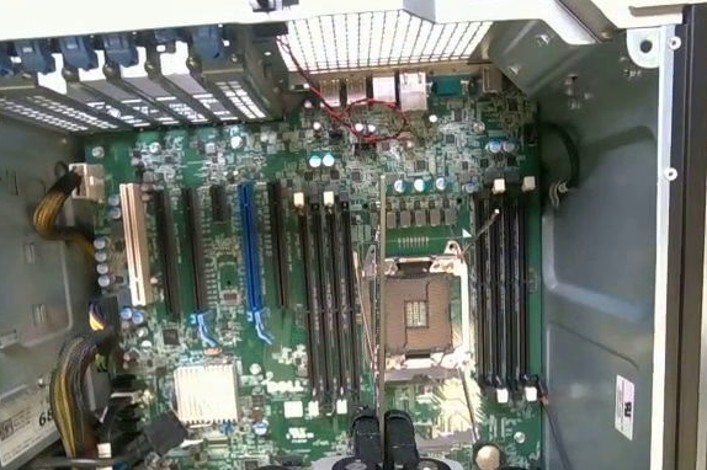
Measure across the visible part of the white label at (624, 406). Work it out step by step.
Physical size ≈ 3.0 cm
Endpoints: (624, 378), (624, 436)
Size in pixels = 436 - 378 = 58 px
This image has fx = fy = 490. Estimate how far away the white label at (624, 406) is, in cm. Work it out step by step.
Distance = focal length × physical size / size in pixels = 490 × 3.0 / 58 = 25.3 cm
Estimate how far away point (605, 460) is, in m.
0.27
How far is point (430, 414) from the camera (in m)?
0.36
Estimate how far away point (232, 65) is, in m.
0.23
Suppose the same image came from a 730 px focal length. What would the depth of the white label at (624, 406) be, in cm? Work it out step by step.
Distance = focal length × physical size / size in pixels = 730 × 3.0 / 58 = 37.8 cm
